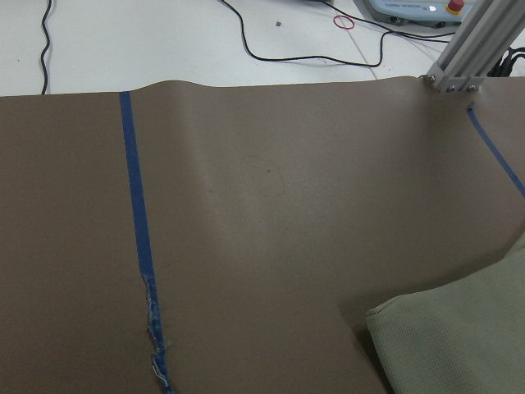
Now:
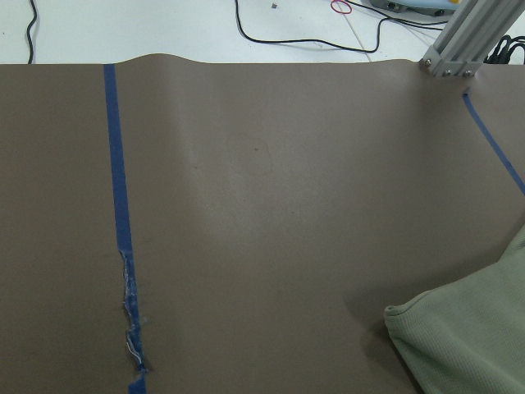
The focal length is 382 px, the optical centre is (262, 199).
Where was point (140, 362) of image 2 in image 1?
[166, 385]
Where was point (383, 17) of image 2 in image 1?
[385, 31]
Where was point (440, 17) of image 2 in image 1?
[442, 29]
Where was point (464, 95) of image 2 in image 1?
[469, 110]
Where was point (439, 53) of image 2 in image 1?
[443, 70]
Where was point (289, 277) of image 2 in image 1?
[306, 297]
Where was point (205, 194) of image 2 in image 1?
[221, 218]
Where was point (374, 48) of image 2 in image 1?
[378, 62]
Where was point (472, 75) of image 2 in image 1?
[475, 89]
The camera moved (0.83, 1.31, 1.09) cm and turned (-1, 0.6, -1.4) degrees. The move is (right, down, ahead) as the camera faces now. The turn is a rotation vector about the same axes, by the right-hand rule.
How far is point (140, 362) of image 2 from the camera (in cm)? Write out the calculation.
In image 1: (166, 385)
Lens distortion: small
Without the rotation = (166, 385) rotated by (1, -0.6, 1.4) degrees = (158, 375)
Shift in x = 158 - 140 = 18 px
Pixels from centre = 158 - 262 = -104 px
Depth = (focal length * move right - pixels from centre * move ahead) / shift = (382 * 0.83 - (-104) * 1.09) / 18 = (317.06 - (-113.36)) / 18 = 430.42 / 18 = 23.9 cm
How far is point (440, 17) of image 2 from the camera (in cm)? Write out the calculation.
In image 1: (442, 29)
Lens distortion: small
Without the rotation = (442, 29) rotated by (1, -0.6, 1.4) degrees = (443, 26)
Shift in y = 26 - 17 = 9 px, too small to triangulate
Depth ~ 76.4 cm
